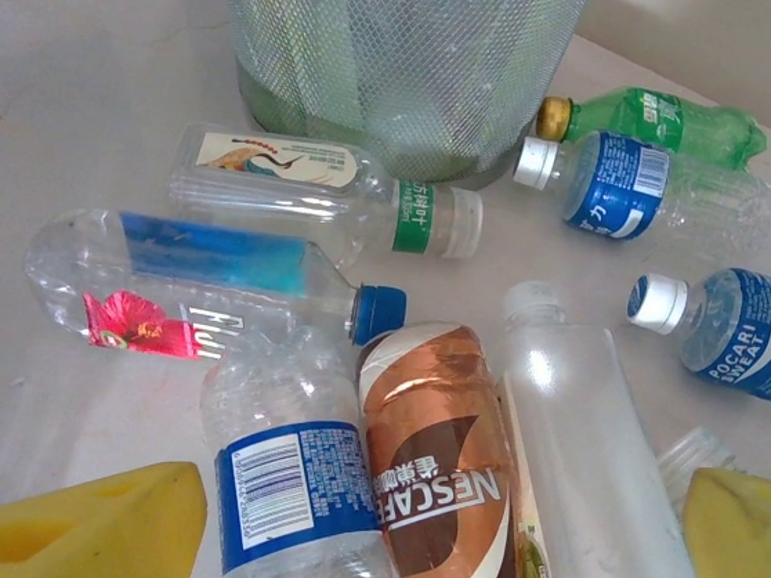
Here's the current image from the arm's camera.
Consider two statements: the green bottle at [723, 136] is to the right of the brown Nescafe bottle at [444, 472], and the green bottle at [723, 136] is to the left of the brown Nescafe bottle at [444, 472]. Which statement fails, the first claim or the second claim?
=> the second claim
Suppose a radar at the camera lens pinged once. Would the echo off the green bottle at [723, 136] arrive before the echo off the brown Nescafe bottle at [444, 472]?
=> no
Using a camera frame where z increases straight out from the lens, is the z value of the brown Nescafe bottle at [444, 472] larger than that of the green bottle at [723, 136]?
=> no
Suppose the green bottle at [723, 136] is rotated so it points at the brown Nescafe bottle at [444, 472]. Does it then point right or left in the camera's view?
=> left
If the image is read out row by row starting from the top, is the blue-labelled bottle at [756, 333] reached after the brown Nescafe bottle at [444, 472]?
=> no
